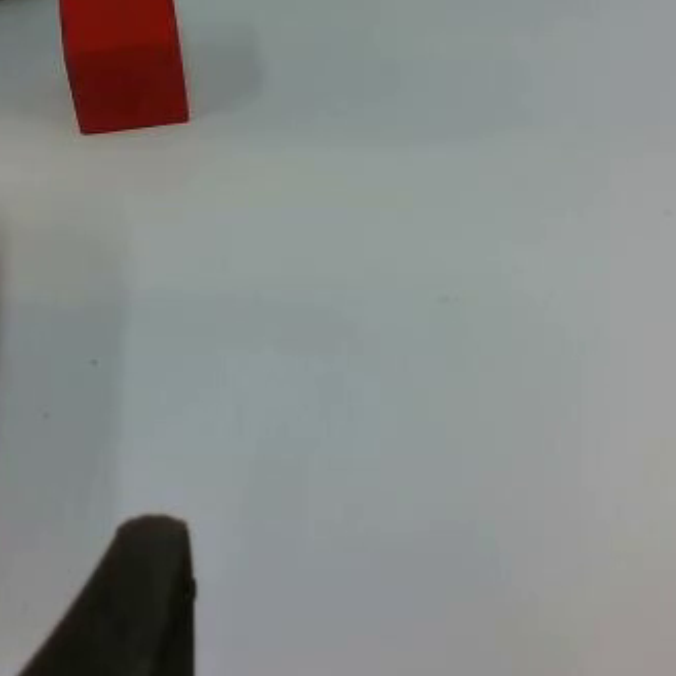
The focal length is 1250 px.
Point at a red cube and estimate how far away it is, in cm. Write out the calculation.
Pixel: (118, 19)
Endpoints: (67, 60), (179, 44)
Size in pixels = √((179 - 67)² + (60 - 44)²) = 113 px
Real size ≈ 4.7 cm
Distance from the camera = focal length × real size / size in pixels = 1250 × 4.7 / 113 = 52.0 cm
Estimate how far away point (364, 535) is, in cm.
42.5
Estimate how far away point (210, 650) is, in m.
0.40
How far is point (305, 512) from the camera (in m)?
0.43
